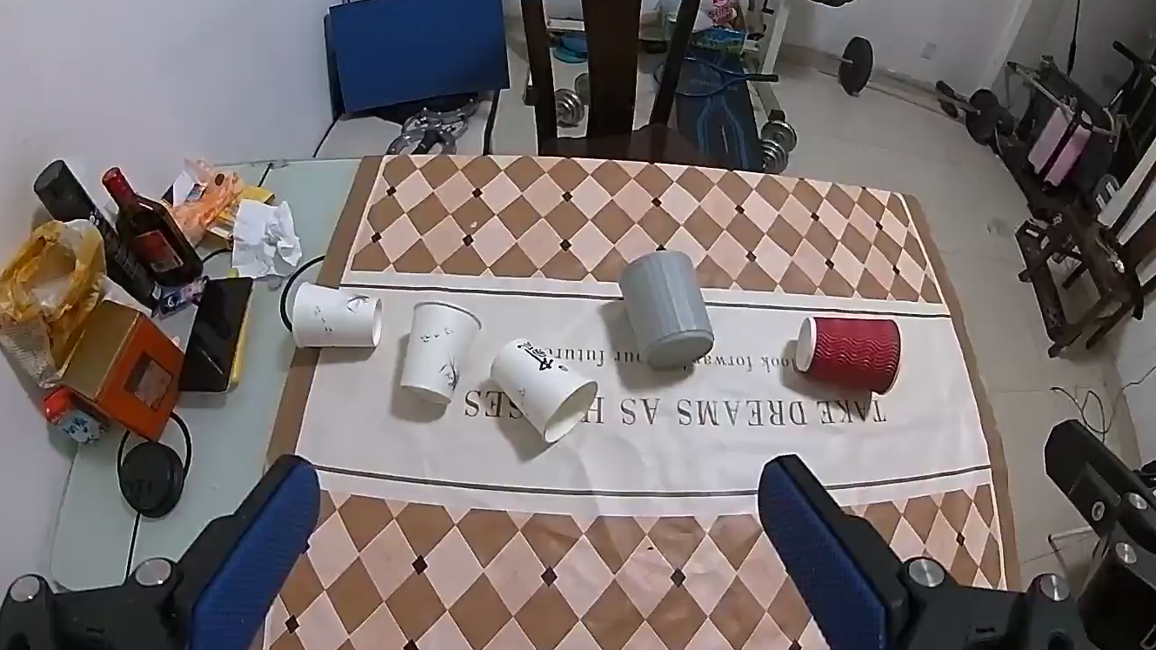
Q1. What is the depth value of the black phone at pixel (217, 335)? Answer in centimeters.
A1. 58.0

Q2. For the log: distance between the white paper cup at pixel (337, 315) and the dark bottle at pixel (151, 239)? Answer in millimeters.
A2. 305

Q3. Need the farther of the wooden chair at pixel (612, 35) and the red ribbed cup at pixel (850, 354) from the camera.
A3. wooden chair

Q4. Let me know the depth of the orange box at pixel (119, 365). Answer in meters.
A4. 0.448

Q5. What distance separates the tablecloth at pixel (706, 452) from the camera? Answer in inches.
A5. 20.6

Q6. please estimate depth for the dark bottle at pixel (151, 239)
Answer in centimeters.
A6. 56.8

